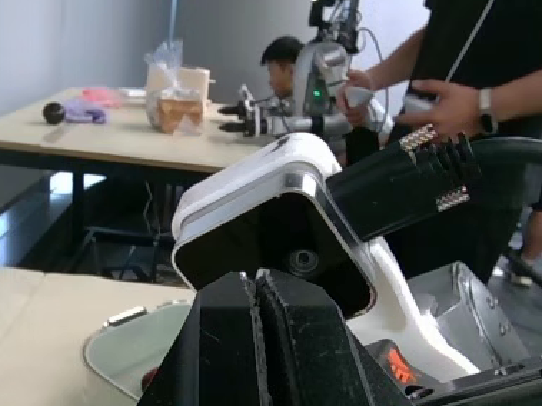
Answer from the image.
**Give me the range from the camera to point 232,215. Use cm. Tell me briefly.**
The camera sees point 232,215 at a depth of 14.8 cm.

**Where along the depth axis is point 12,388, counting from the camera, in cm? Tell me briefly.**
Point 12,388 is at a depth of 45.2 cm.

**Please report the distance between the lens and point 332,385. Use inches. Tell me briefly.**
Point 332,385 is at a depth of 2.5 in.

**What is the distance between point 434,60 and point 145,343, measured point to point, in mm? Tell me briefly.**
From point 434,60 to point 145,343 it is 851 mm.

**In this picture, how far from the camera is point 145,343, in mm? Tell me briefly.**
In camera coordinates, point 145,343 has a depth of 483 mm.

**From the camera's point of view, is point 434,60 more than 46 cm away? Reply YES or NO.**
YES.

